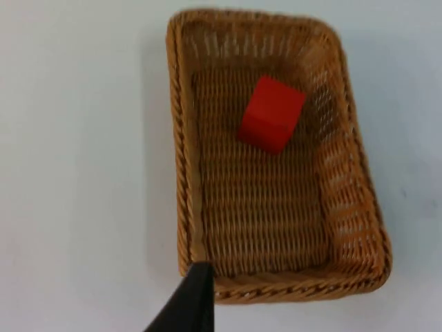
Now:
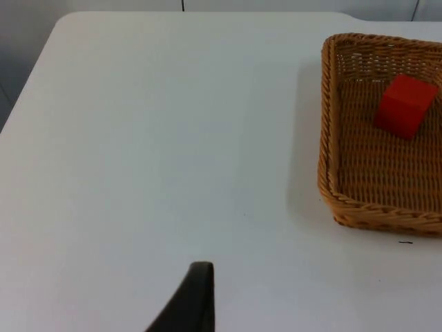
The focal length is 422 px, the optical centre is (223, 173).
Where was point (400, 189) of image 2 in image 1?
[271, 226]
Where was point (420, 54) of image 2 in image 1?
[283, 32]
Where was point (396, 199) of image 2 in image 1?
[267, 243]
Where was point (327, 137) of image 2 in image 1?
[185, 190]
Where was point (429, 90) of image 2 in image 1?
[298, 101]
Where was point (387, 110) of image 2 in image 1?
[252, 128]
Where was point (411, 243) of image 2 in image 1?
hidden
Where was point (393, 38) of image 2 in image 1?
[252, 14]
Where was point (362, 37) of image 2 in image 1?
[216, 14]
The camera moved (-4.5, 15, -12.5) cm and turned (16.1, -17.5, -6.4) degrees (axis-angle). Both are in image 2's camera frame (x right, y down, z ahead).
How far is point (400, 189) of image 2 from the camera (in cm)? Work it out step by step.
Same point in image 1: (271, 226)
Lens distortion: small
With the camera's turn undone = (271, 226) rotated by (-16.1, 17.5, 6.4) degrees = (407, 380)
Shift in y = 380 - 189 = 191 px
Pixels from centre = 380 - 173 = 207 px
Depth = (focal length × move down - pixels from centre × move ahead) / shift = (422 × 15 - 207 × (-12.5)) / 191 = (6330 - (-2587.5)) / 191 = 8917.5 / 191 = 46.7 cm
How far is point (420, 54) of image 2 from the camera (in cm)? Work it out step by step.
Same point in image 1: (283, 32)
Lens distortion: small
With the camera's turn undone = (283, 32) rotated by (-16.1, 17.5, 6.4) degrees = (429, 164)
Shift in y = 164 - 54 = 110 px
Pixels from centre = 164 - 173 = -9 px
Depth = (focal length × move down - pixels from centre × move ahead) / shift = (422 × 15 - (-9) × (-12.5)) / 110 = (6330 - 112.5) / 110 = 6217.5 / 110 = 56.5 cm
